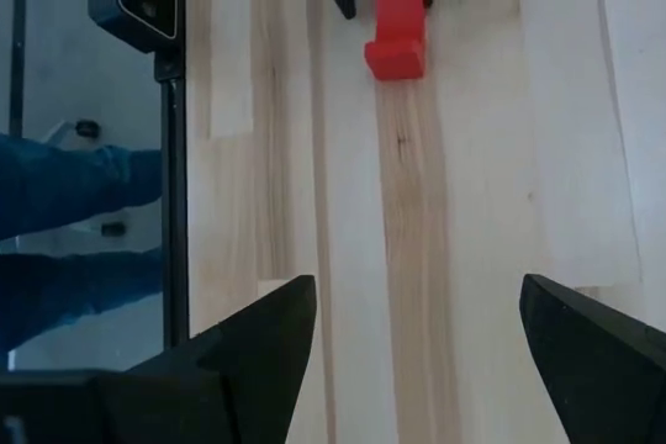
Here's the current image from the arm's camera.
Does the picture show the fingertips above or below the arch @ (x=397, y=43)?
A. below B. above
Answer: A. below
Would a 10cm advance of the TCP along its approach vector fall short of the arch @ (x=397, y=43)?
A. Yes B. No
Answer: A. Yes
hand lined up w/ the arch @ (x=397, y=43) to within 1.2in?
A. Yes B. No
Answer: B. No
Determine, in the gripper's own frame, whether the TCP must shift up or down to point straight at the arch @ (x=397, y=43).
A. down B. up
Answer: B. up
